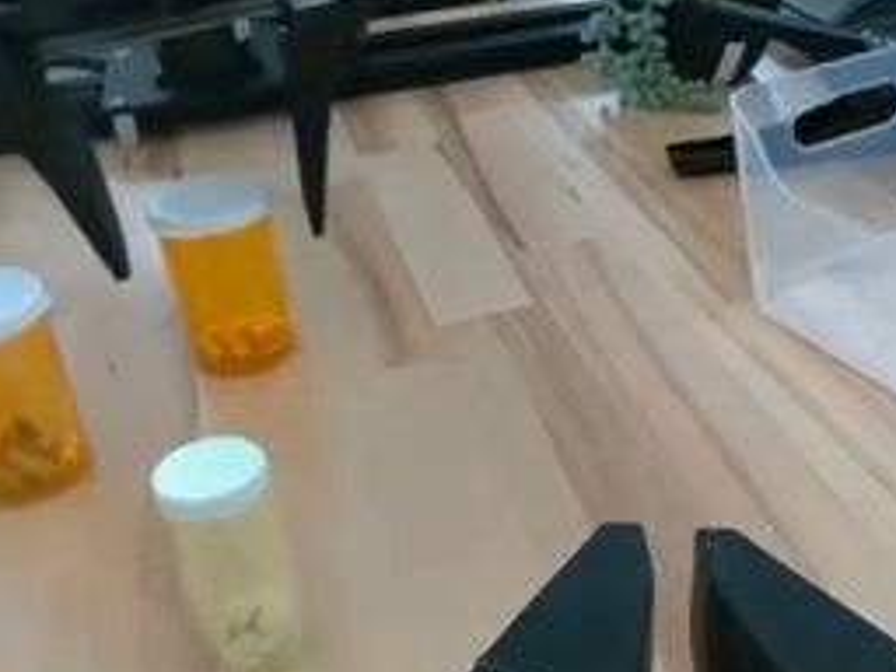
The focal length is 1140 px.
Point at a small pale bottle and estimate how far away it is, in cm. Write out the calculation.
Position in the image: (211, 474)
Endpoints: (181, 574), (290, 546)
Span in the image = √((290 - 181)² + (574 - 546)²) = 113 px
Real span ≈ 2.7 cm
Depth = focal length · real span / span in the image = 1140 · 2.7 / 113 = 27.2 cm
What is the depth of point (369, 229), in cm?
54.8
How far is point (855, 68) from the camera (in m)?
0.46
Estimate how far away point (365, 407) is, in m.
0.41
